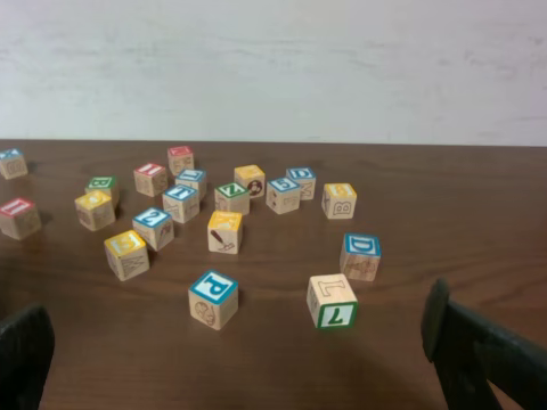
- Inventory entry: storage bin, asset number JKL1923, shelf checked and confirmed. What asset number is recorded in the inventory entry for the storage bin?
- The recorded asset number is JKL1923.
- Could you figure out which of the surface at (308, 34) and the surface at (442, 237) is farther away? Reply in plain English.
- The surface at (308, 34) is further.
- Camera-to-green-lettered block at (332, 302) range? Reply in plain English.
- Looks like 290 millimetres.
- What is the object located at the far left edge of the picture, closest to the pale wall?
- A wooden letter block
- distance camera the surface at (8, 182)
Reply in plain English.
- It's 468 millimetres away.
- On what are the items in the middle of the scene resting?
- On a dark brown surface
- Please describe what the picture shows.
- Wooden alphabet blocks with colored faces are scattered across a dark brown surface in front of a pale wall, with dark gripper parts visible at the lower left and right edges.
